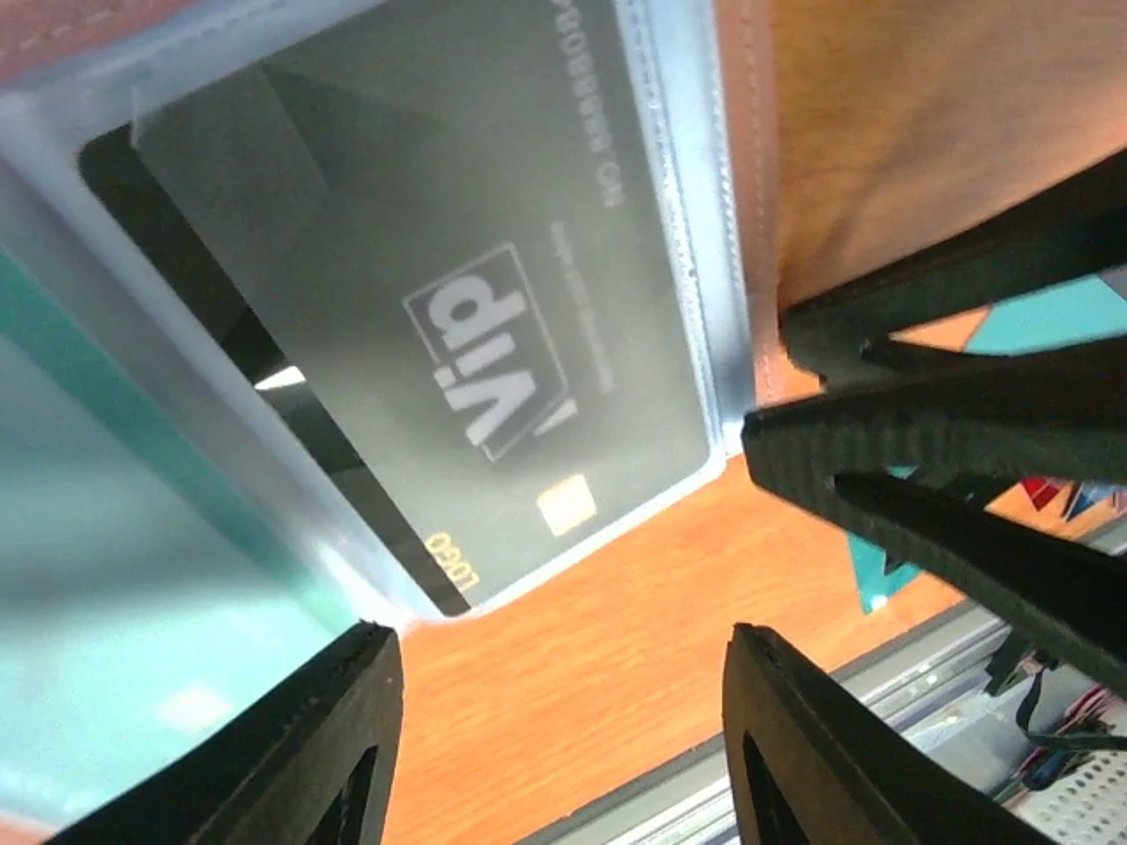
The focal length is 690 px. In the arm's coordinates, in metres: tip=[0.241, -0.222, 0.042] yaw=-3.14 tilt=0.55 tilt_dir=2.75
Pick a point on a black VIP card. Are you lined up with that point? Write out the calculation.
Black VIP card: at (400, 212)
Going straight down, the gripper lands at: (493, 549)
Offset right in the image ≈ -0.007 m
Offset up in the image ≈ 0.057 m
Image right, in the arm's axes = (cos(yaw), sin(yaw)) = (cos(-3.14), sin(-3.14)) = (-1.000, -0.002)
Image up, in the arm's axes = (-sin(yaw), cos(yaw)) = (0.002, -1.000)
Move = offset right · image right + offset up · image up = -0.007 · (-1.000, -0.002) + 0.057 · (0.002, -1.000) = (0.007, -0.057) m
Goal = tip + move = (0.241, -0.222) + (0.007, -0.057) = (0.248, -0.279) m
Distance to move = √(0.007² + (-0.057)²) = 0.057 m
Lined up (within 0.02 m)? 0.057 ≥ 0.02, so no
